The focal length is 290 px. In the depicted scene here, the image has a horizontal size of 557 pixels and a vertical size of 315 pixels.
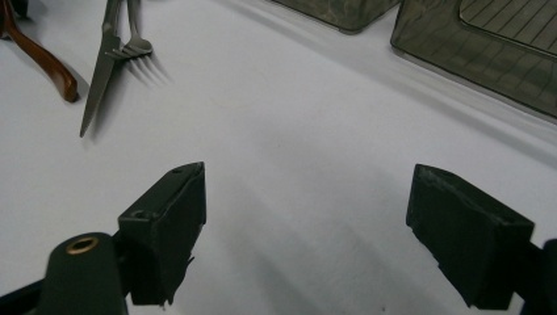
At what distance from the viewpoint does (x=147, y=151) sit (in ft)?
0.525

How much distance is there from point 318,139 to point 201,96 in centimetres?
8.3

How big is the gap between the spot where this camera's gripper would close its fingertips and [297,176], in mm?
31

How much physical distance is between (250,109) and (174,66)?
0.077 meters

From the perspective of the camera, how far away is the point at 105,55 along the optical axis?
20.7 cm

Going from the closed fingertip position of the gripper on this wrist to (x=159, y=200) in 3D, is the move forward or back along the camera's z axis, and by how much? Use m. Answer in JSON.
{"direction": "back", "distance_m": 0.043}

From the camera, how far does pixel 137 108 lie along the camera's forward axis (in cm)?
18.3

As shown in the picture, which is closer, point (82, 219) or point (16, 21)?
point (82, 219)

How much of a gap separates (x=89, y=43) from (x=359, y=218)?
0.823ft

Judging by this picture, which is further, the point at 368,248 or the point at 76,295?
the point at 368,248

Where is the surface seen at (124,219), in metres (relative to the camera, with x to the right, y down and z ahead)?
(-0.033, 0.014, 0.062)

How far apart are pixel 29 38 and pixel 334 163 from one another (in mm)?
274

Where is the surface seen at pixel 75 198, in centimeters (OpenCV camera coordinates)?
(-10.4, 2.1, 14.5)

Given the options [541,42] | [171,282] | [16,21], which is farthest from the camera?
[16,21]

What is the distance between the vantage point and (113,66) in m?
0.212

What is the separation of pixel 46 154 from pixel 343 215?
0.171m

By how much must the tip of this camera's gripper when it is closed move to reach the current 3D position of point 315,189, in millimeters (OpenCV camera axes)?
(9, 9, 25)

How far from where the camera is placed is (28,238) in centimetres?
13.4

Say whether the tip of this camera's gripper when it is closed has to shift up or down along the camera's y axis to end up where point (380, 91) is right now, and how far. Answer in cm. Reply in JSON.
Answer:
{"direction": "up", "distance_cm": 4.7}

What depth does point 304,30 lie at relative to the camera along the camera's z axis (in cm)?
22.0

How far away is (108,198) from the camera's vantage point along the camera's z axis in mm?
144

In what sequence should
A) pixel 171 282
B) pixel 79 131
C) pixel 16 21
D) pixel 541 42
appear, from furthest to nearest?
pixel 16 21
pixel 79 131
pixel 541 42
pixel 171 282

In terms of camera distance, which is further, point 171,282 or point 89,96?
point 89,96

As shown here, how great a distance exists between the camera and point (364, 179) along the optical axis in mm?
139

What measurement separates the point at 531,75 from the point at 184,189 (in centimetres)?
17.7

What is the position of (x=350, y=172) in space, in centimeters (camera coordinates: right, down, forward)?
(3.6, 0.8, 14.2)

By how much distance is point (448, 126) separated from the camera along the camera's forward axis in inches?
6.08
